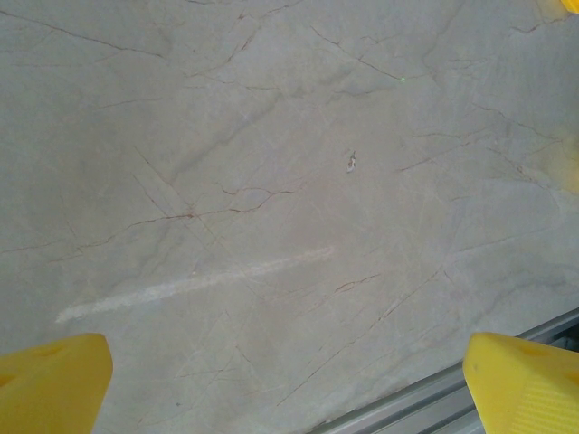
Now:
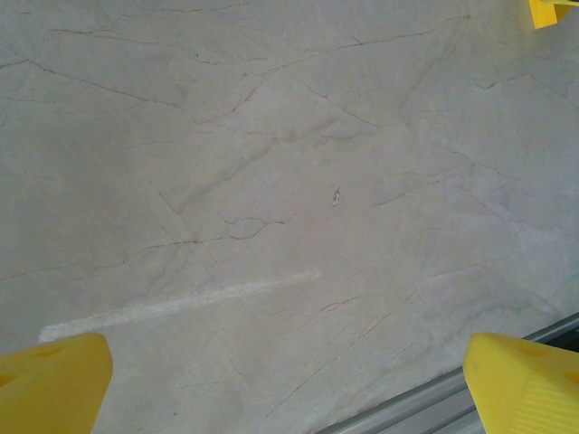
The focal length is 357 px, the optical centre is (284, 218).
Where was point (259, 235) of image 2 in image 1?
[264, 207]
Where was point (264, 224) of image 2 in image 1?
[270, 195]
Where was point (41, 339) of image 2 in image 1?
[21, 327]
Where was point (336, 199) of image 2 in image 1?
[351, 165]
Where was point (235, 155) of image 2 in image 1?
[233, 114]
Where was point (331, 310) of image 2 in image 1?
[348, 290]
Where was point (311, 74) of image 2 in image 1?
[320, 16]
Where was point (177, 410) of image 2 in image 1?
[180, 400]
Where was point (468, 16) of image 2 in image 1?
out of view
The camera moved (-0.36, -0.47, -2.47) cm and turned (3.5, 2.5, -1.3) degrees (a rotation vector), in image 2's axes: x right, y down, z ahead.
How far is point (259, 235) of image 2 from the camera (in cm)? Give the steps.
In image 1: (264, 207)
Lens distortion: small
With the camera's turn undone = (264, 207) rotated by (-3.5, -2.5, 1.3) degrees = (248, 228)
Parallax in x = 248 - 259 = -11 px
Pixels from centre = 248 - 284 = -36 px
Depth = (focal length * move right - pixels from centre * move ahead) / parallax = (357 * (-0.36) - (-36) * (-2.47)) / (-11) = (-128.52 - 88.92) / (-11) = -217.44 / (-11) = 19.8 cm
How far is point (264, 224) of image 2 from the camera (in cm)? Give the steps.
In image 1: (270, 195)
Lens distortion: small
With the camera's turn undone = (270, 195) rotated by (-3.5, -2.5, 1.3) degrees = (255, 216)
Parallax in x = 255 - 264 = -9 px, too small to triangulate
Depth by eye ~ 20.0 cm
